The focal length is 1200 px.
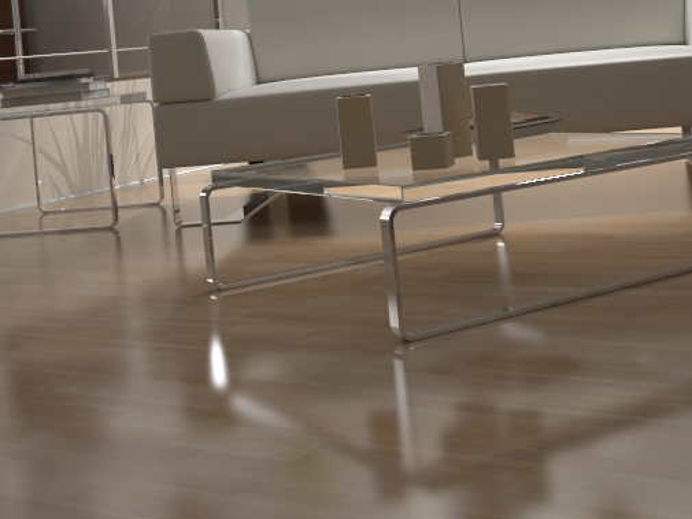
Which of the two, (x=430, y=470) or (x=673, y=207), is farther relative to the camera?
(x=673, y=207)

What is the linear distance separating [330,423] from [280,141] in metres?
1.84

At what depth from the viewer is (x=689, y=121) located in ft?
10.6

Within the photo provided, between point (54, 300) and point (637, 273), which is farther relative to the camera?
point (54, 300)

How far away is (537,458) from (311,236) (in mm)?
1803

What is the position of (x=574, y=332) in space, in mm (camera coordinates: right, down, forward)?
(360, 108, 1986)

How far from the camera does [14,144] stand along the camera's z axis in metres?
4.50

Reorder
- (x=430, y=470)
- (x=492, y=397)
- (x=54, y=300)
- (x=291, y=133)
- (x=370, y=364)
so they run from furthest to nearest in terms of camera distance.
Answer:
1. (x=291, y=133)
2. (x=54, y=300)
3. (x=370, y=364)
4. (x=492, y=397)
5. (x=430, y=470)

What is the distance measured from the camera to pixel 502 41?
12.6 ft

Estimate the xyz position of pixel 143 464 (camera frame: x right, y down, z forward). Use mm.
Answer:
(-249, 245, 1535)

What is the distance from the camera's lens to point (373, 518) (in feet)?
4.31

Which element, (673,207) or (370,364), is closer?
(370,364)

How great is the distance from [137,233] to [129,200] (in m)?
0.92

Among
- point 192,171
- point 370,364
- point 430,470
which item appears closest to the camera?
point 430,470

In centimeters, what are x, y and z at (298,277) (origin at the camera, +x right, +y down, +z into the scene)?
(-10, 4, 265)

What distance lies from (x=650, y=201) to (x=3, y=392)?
192 cm

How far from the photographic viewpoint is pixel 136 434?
5.43ft

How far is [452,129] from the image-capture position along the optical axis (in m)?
2.32

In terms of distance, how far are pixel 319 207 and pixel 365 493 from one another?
7.91 feet

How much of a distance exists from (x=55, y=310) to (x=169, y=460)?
3.51 ft

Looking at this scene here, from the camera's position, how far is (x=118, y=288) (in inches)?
107

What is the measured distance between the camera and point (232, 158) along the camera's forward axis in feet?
11.2

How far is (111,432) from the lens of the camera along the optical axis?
66.0 inches
